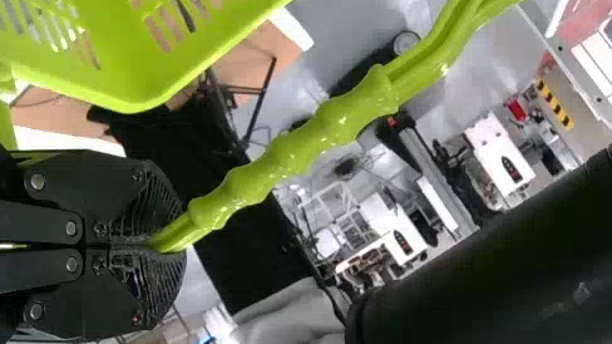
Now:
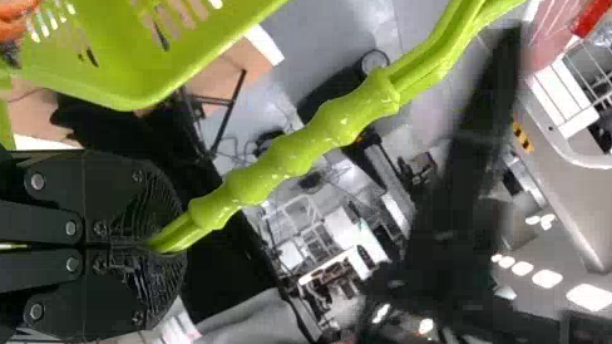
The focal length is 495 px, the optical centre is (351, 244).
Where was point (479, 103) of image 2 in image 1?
moved
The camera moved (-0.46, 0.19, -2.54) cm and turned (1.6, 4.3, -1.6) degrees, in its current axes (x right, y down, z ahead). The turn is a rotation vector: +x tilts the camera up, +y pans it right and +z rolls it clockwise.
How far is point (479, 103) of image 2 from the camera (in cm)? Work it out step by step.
In image 1: it moved, so can't triangulate
Depth: about 25.6 cm
